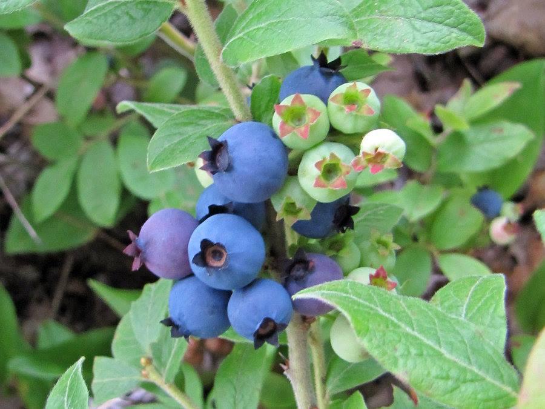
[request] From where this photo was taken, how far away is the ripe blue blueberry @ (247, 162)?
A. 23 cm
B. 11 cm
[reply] B
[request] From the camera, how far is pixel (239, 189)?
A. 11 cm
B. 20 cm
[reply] A
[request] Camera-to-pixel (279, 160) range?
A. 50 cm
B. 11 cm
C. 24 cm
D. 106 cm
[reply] B
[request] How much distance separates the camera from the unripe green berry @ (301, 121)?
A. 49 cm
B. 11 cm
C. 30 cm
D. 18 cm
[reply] B
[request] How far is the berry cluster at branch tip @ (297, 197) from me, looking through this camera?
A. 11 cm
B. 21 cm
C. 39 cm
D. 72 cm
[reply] A
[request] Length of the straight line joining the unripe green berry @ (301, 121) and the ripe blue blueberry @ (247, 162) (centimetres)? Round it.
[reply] 1 cm
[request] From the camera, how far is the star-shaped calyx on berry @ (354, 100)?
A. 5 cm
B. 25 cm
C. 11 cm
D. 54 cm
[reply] C
